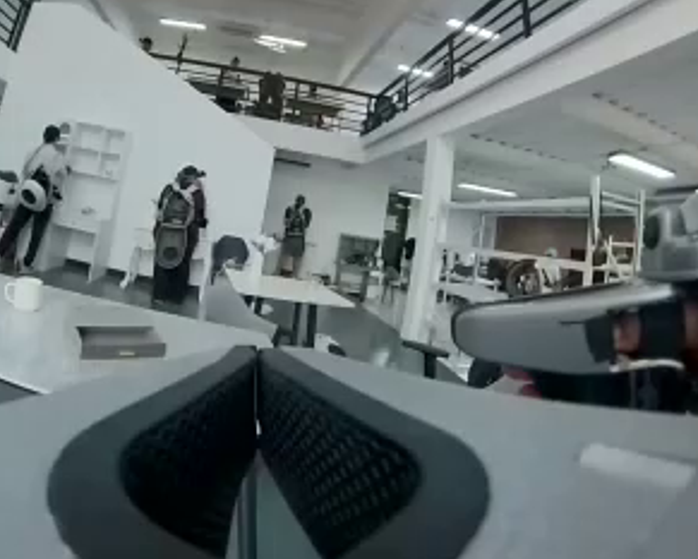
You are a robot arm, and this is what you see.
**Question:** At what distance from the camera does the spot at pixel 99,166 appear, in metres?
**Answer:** The distance between the lens and the spot at pixel 99,166 is 3.549 m.

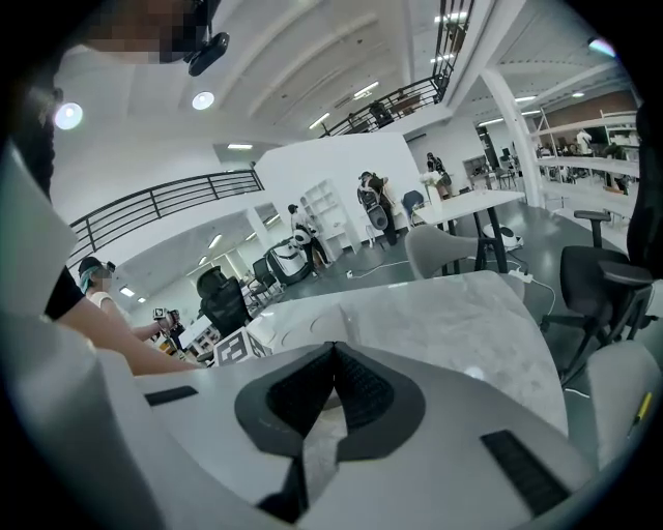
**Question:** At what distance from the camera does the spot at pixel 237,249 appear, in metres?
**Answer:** The distance between the lens and the spot at pixel 237,249 is 6.087 m.

